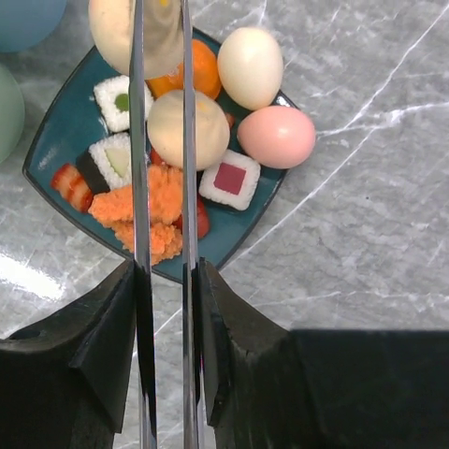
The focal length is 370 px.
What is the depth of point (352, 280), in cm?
33.1
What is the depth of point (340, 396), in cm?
3.0
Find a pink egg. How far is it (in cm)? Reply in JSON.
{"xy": [277, 135], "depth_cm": 26.7}
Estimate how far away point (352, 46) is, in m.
0.331
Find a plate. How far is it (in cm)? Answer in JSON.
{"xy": [73, 125], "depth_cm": 28.7}
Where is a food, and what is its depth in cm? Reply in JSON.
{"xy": [250, 56], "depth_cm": 26.2}
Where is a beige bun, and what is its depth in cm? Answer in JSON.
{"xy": [165, 122], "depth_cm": 24.2}
